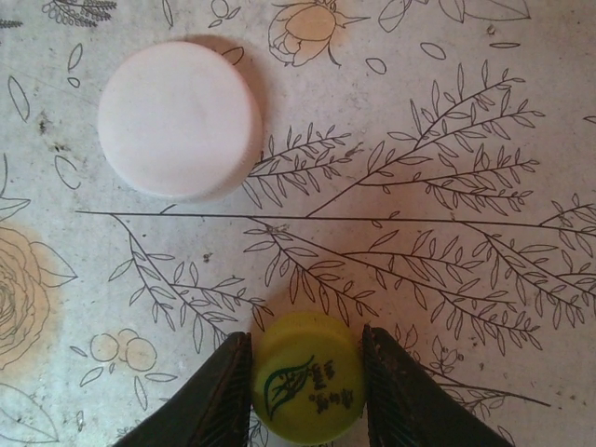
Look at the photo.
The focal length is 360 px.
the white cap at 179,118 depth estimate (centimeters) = 9
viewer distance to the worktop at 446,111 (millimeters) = 96
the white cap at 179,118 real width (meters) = 0.04
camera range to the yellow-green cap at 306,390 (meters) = 0.09
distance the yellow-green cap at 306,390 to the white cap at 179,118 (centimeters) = 7
